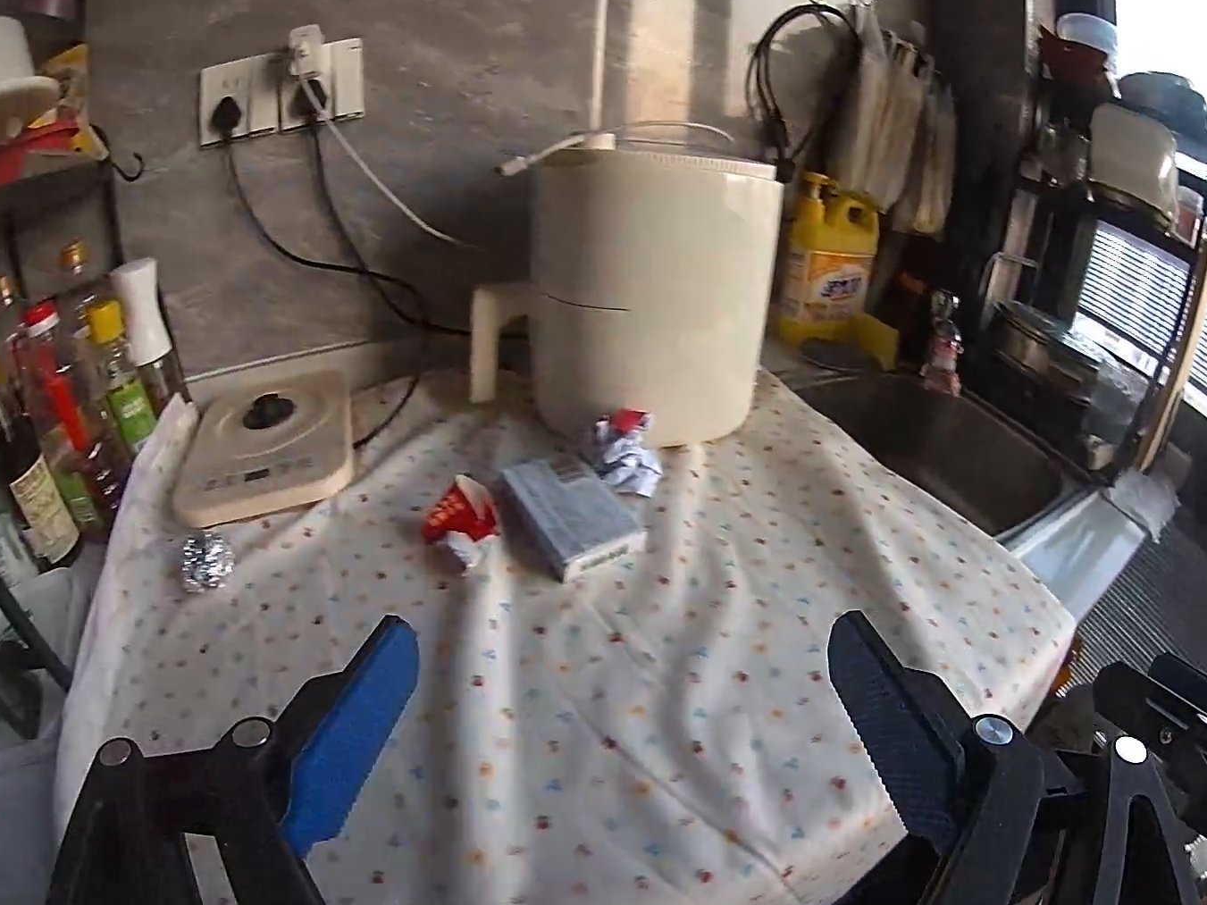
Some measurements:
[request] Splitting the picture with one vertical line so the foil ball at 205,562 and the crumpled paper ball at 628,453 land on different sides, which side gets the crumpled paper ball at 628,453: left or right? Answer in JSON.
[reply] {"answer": "right"}
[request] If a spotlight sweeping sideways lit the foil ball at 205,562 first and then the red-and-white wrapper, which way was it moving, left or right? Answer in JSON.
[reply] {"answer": "right"}
